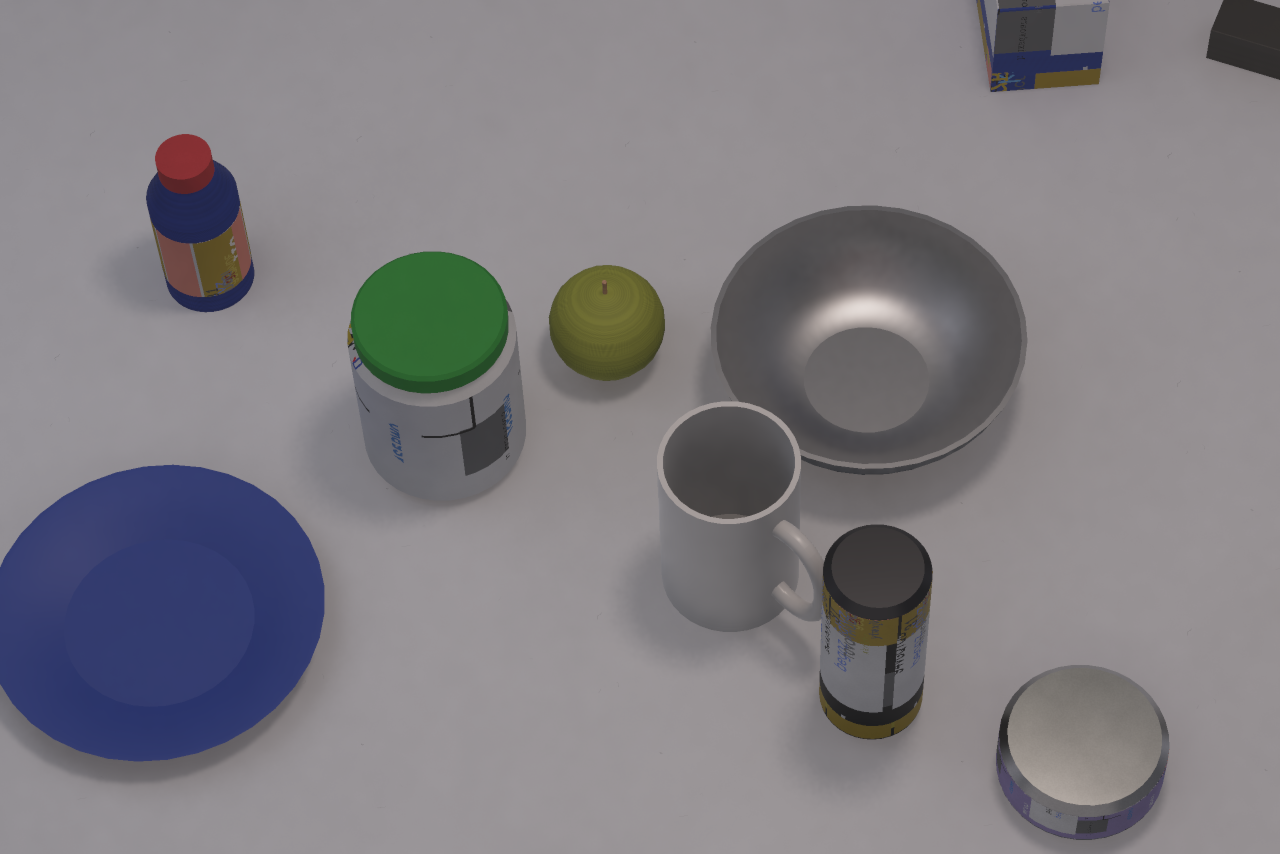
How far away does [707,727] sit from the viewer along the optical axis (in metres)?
1.830

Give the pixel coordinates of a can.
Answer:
[874, 630]

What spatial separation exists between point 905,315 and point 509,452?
235mm

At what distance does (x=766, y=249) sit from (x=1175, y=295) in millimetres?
229

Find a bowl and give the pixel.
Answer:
(871, 337)

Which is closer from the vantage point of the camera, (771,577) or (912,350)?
(771,577)

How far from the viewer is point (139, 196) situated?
201.9 centimetres

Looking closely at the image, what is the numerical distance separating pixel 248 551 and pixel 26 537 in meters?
0.117

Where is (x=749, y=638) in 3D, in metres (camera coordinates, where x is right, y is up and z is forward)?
(0.057, -0.110, 1.857)

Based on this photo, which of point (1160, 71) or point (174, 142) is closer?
point (174, 142)

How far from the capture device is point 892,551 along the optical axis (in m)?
1.728

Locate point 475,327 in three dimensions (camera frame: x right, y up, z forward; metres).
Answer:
(-0.084, 0.051, 1.821)

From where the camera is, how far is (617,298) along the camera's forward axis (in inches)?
74.94

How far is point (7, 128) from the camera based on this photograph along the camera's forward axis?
2.047 metres

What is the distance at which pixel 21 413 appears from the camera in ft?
6.376

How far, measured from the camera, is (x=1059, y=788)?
176.7cm

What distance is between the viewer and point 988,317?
192.8 centimetres

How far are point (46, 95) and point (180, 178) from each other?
0.682 feet
